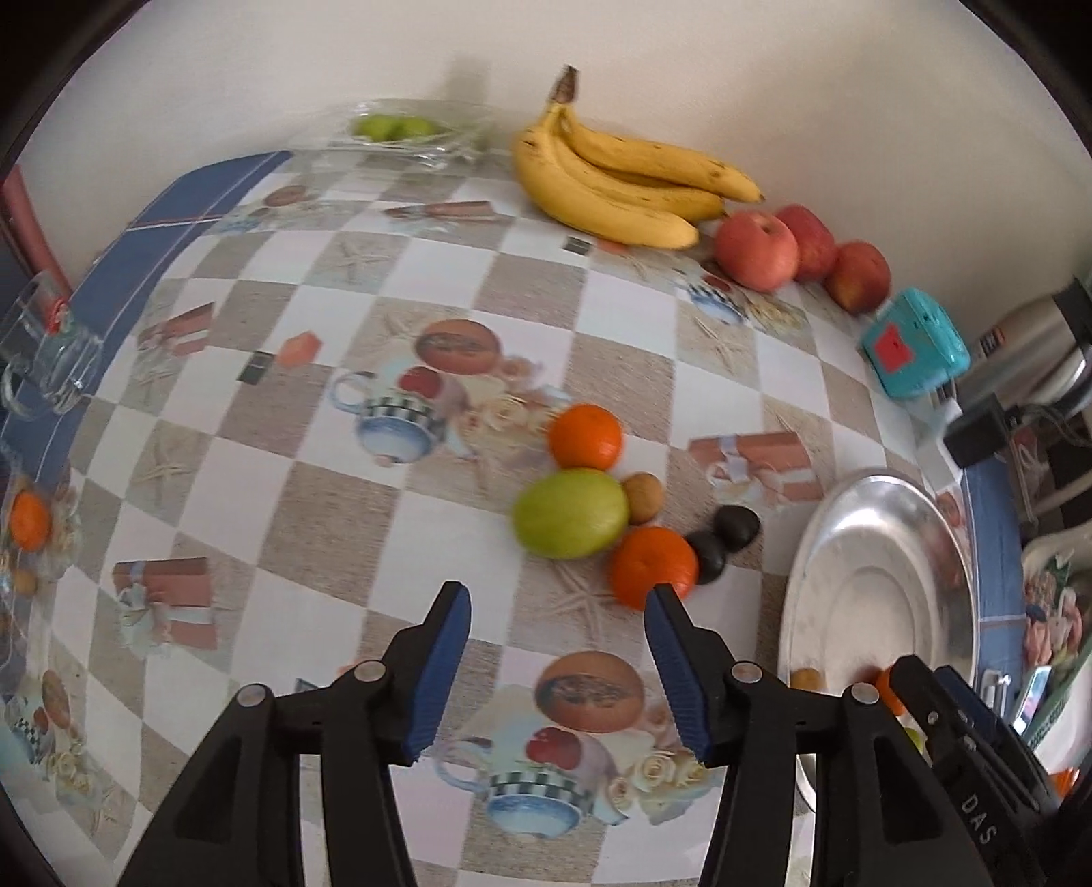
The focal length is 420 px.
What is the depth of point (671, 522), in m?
0.212
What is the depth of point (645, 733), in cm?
17.0
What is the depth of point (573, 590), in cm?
19.3
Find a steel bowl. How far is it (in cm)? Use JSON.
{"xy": [881, 580], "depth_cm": 22.0}
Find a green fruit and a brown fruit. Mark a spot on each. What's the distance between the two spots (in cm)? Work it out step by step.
Green fruit: at (574, 512), depth ~ 17.0 cm
Brown fruit: at (642, 488), depth ~ 19.4 cm
Gap across the image ~ 3.5 cm
Depth gap = 19.4 - 17.0 = 2.4 cm
Distance = sqrt(gap across the image**2 + depth gap**2) = sqrt(3.5**2 + 2.4**2) = 4.2 cm
